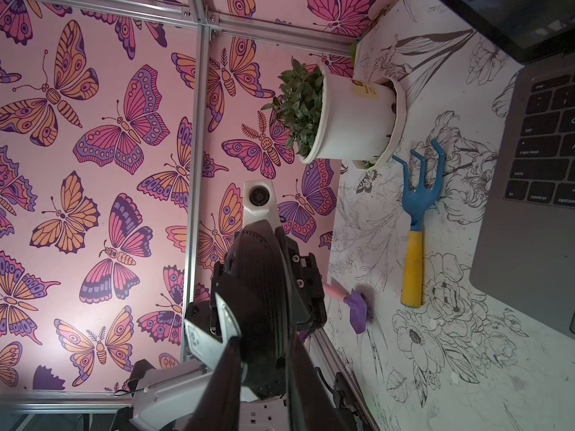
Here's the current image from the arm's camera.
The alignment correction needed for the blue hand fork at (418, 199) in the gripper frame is 22.6 cm to the right and 5.7 cm down.
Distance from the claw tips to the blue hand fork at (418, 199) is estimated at 35.3 cm.
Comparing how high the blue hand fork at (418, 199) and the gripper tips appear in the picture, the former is higher.
